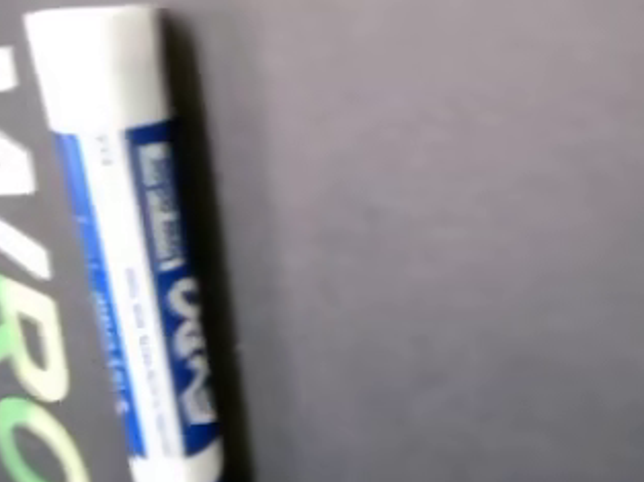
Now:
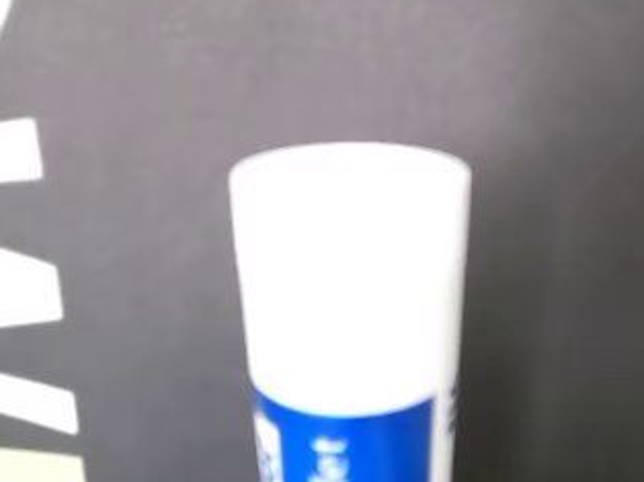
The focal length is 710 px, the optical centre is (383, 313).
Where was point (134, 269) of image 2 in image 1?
hidden
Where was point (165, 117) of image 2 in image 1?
hidden
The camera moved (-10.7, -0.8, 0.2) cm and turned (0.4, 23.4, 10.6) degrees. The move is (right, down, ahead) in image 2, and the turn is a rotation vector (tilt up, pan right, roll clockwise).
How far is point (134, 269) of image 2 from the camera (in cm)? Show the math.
In image 1: hidden, so can't triangulate
Estimated depth ~ 13.7 cm
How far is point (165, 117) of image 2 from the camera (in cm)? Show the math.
In image 1: hidden, so can't triangulate
Estimated depth ~ 12.4 cm
